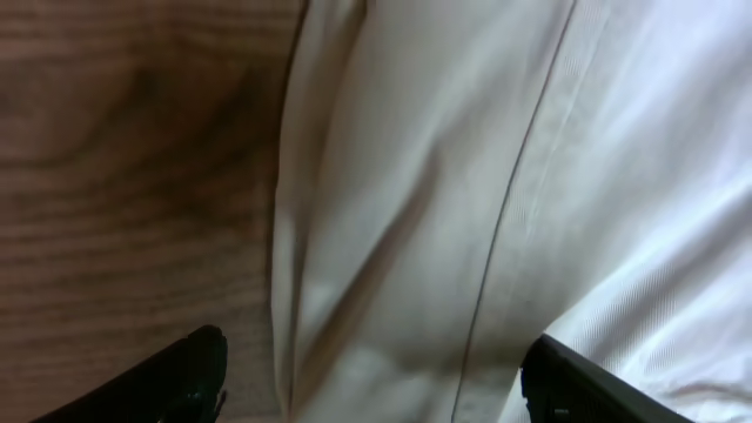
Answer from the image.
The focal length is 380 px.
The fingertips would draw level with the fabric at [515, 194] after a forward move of 4.3 centimetres.
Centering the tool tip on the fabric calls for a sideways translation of 4.5 centimetres right.
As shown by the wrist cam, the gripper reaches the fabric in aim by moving up.
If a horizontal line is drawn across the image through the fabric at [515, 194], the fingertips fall below it.
